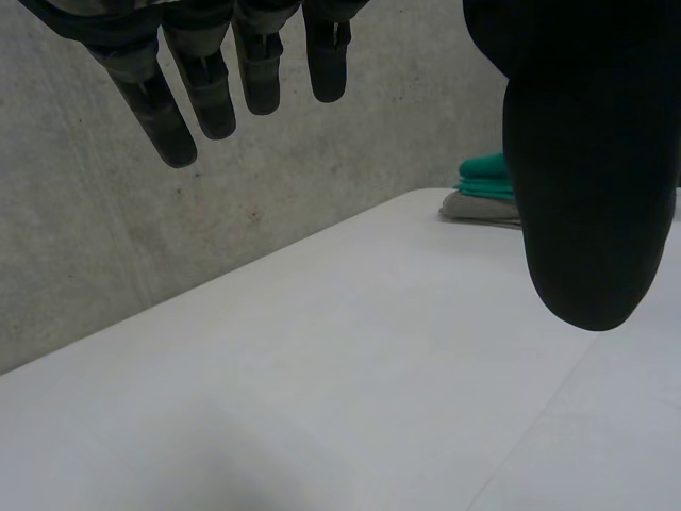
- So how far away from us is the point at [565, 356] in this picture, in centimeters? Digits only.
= 33.1
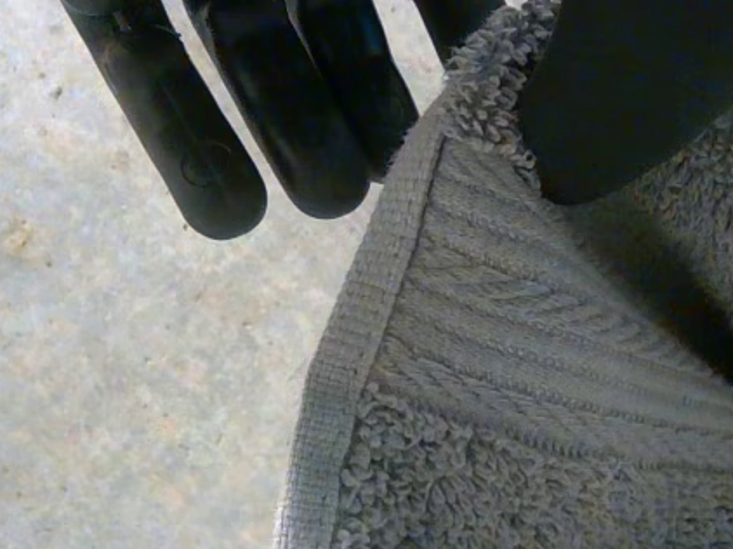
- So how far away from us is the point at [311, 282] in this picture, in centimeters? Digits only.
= 68.3
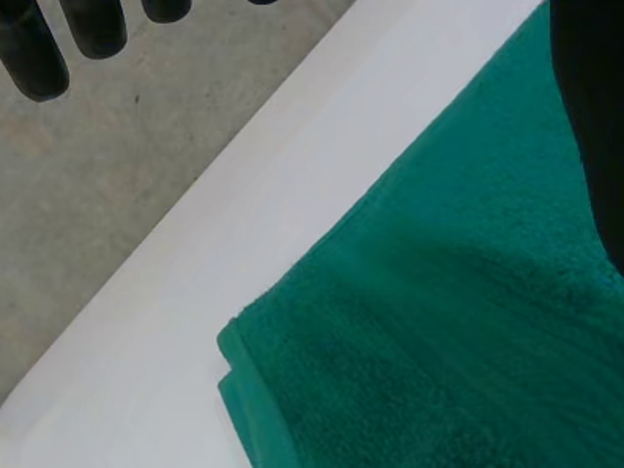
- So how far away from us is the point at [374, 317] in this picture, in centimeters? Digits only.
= 22.6
